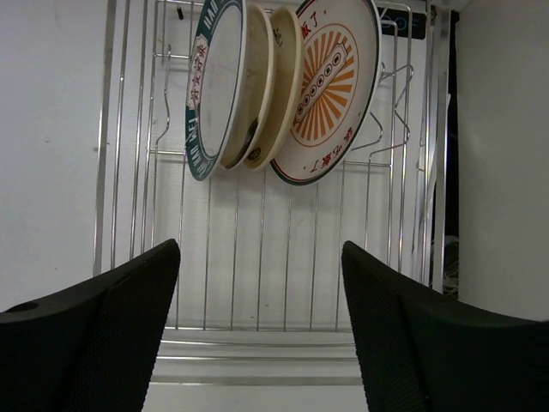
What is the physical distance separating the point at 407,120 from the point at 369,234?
15.1 cm

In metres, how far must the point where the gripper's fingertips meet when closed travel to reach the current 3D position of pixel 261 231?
0.251

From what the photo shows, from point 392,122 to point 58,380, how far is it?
422mm

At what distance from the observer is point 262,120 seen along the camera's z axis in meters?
0.270

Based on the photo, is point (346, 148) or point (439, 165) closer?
point (346, 148)

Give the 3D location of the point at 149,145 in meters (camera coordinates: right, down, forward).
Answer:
(-0.147, -0.077, 0.392)

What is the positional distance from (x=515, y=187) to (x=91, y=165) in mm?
467

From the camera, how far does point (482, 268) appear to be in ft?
1.296

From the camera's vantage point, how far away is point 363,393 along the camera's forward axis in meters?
0.409

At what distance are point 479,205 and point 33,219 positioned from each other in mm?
524

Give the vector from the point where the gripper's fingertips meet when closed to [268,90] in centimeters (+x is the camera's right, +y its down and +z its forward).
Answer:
(0.2, -10.9, 10.9)

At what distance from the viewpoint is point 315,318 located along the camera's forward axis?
15.93 inches

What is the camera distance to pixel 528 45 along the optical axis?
33.3 centimetres

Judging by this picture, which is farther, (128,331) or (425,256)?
(425,256)

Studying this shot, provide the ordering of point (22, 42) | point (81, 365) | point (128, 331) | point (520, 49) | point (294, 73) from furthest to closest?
point (22, 42) > point (520, 49) > point (294, 73) > point (128, 331) > point (81, 365)

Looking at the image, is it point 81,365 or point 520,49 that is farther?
point 520,49

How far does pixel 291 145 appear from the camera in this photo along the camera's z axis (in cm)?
34.8

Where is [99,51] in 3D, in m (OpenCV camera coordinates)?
(-0.205, -0.186, 0.389)

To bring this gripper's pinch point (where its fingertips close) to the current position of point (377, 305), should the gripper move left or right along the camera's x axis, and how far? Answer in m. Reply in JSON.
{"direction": "right", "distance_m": 0.036}

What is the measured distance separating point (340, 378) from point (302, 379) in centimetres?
4.6

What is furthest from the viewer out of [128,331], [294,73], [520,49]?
[520,49]

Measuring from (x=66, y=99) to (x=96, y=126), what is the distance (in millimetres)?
46

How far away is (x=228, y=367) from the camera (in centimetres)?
39.6

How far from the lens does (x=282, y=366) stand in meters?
0.401

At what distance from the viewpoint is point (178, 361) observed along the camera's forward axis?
1.286ft

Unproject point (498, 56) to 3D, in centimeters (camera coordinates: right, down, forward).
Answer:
(25.1, -17.3, 37.2)

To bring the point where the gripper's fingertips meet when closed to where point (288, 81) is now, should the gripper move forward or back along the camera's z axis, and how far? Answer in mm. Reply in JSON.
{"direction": "forward", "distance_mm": 116}
